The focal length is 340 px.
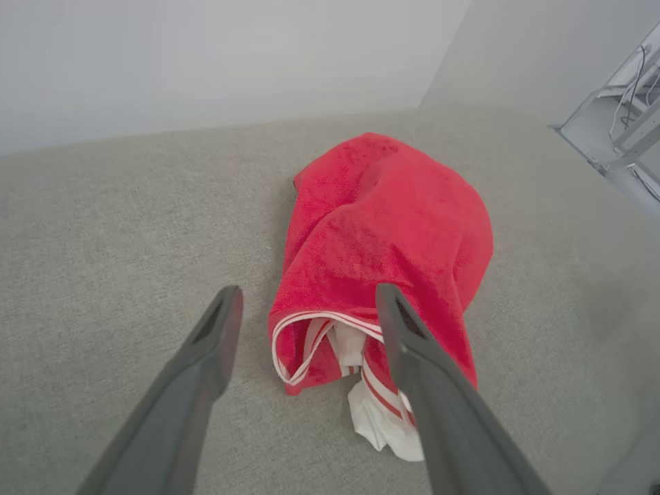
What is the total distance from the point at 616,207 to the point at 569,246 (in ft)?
0.49

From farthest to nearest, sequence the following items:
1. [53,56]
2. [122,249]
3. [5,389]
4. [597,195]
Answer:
[597,195]
[53,56]
[122,249]
[5,389]

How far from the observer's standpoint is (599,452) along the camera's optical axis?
0.28 m

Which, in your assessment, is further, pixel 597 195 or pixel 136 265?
pixel 597 195

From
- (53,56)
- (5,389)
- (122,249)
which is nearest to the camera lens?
(5,389)

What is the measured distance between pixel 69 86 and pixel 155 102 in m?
0.11

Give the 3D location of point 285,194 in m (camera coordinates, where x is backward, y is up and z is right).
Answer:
(-0.321, 0.051, -0.043)

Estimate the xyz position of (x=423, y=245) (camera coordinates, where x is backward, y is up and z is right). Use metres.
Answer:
(-0.216, 0.001, 0.059)

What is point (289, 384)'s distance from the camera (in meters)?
0.21

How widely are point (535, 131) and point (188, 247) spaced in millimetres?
531

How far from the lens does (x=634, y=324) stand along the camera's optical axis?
1.183 ft

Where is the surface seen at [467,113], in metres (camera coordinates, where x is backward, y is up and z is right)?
(-0.497, 0.198, 0.202)

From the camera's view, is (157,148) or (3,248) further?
(157,148)

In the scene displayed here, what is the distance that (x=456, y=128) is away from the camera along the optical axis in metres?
0.46

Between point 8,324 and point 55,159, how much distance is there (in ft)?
0.55

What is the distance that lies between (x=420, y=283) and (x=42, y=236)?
0.29 m

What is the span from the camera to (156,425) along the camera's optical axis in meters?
0.06

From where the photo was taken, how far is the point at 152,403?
6.4 cm

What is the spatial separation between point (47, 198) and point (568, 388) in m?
0.48

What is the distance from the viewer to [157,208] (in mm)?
285

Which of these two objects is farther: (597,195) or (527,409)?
(597,195)

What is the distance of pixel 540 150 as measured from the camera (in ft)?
1.60

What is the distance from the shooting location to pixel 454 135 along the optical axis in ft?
1.47
